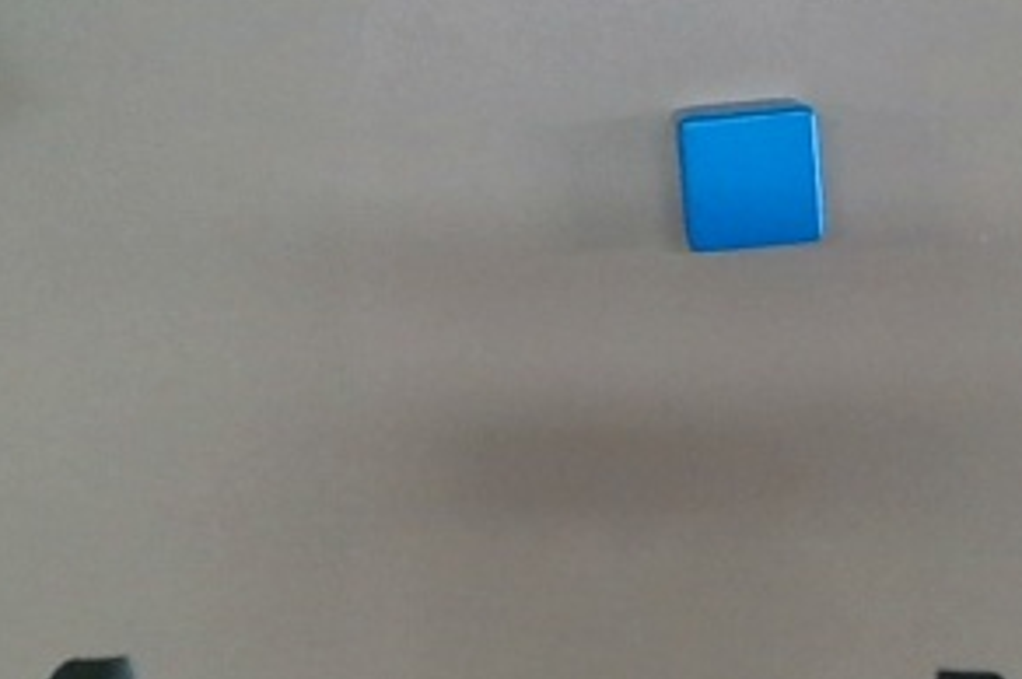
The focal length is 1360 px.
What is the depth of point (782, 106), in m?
0.53
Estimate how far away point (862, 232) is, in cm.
54.2
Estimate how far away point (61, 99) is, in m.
0.53
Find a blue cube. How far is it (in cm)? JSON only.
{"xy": [754, 148], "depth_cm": 49.3}
